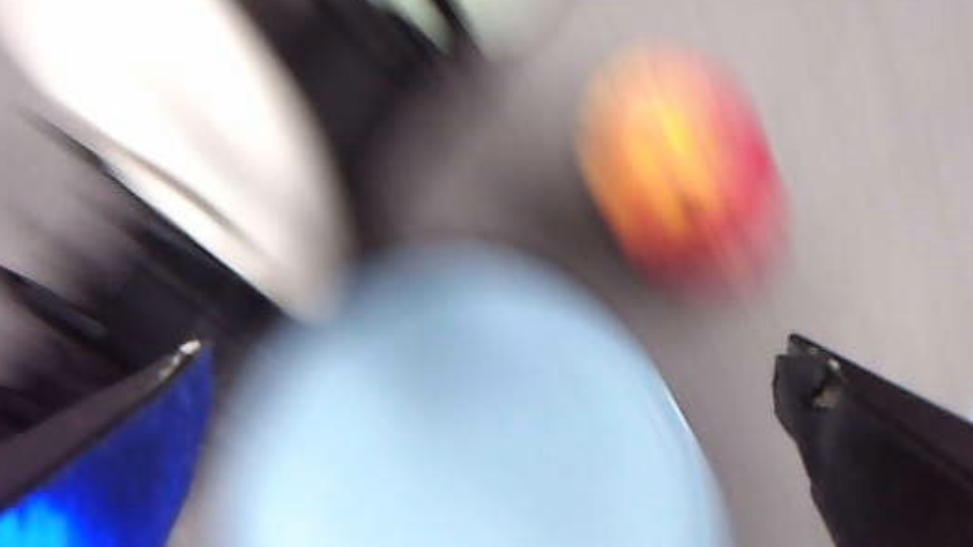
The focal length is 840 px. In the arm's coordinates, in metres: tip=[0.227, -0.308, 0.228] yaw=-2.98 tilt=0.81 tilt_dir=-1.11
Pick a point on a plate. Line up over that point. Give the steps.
Plate: at (467, 477)
Going straight down, the gripper lands at: (675, 486)
Error right in the picture ≈ -0.085 m
Error up in the picture ≈ 0.006 m
Picture right, in the arm's axes = (cos(yaw), sin(yaw)) = (cos(-2.98), sin(-2.98)) = (-0.987, -0.161)
Picture up, in the arm's axes = (-sin(yaw), cos(yaw)) = (0.161, -0.987)
Move = error right × picture right + error up × picture up = -0.085 × (-0.987, -0.161) + 0.006 × (0.161, -0.987) = (0.085, 0.008) m
Target = tip + move = (0.227, -0.308) + (0.085, 0.008) = (0.312, -0.300) m
Distance to move = √(0.085² + 0.008²) = 0.085 m
Lined up to begin with (within 0.02 m)? 0.085 ≥ 0.02, so no
